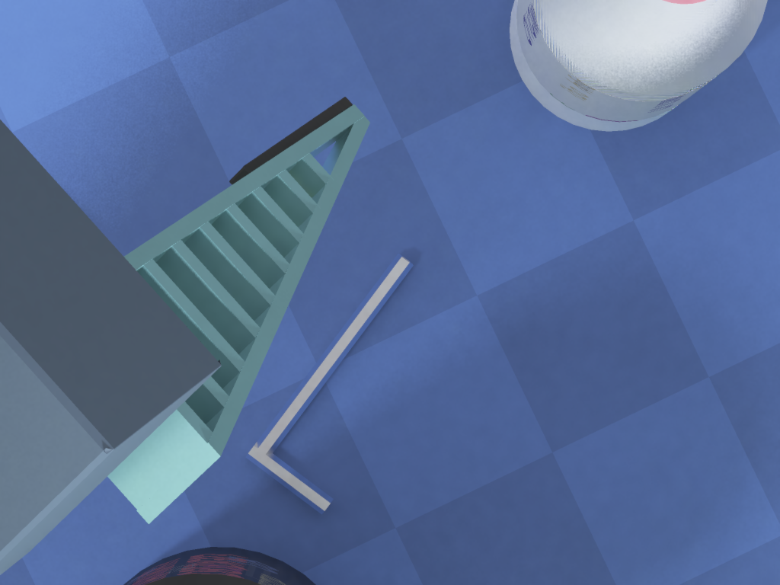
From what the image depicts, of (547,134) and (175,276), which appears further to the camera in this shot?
(547,134)

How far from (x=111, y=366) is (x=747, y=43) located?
1.233 feet

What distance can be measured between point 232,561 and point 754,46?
0.226 metres

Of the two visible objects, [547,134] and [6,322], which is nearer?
[6,322]

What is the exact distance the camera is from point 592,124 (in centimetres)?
97.6

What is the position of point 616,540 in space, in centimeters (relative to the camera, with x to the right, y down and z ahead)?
(6.8, 7.4, 99.2)

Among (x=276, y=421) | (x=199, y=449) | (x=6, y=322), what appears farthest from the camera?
(x=276, y=421)

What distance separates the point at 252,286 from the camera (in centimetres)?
58.5

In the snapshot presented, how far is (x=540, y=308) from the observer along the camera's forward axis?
0.993 m

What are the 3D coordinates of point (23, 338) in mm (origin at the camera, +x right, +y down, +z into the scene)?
(-55, 7, 504)

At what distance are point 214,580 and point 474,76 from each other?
0.678 feet

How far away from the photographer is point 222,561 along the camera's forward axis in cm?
91.3

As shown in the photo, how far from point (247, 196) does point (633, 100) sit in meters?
0.292

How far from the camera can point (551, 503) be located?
99.2cm

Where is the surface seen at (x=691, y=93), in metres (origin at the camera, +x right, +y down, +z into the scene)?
(0.081, -0.054, 0.893)

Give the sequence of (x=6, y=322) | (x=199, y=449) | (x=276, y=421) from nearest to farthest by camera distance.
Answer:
1. (x=6, y=322)
2. (x=199, y=449)
3. (x=276, y=421)

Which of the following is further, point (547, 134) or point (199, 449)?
point (547, 134)

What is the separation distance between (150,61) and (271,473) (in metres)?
0.128

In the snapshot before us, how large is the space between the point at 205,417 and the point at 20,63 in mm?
450

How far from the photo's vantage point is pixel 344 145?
2.087ft

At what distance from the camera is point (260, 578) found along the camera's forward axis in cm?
88.1

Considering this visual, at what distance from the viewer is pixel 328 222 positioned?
3.256 feet

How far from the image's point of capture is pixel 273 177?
0.611 metres
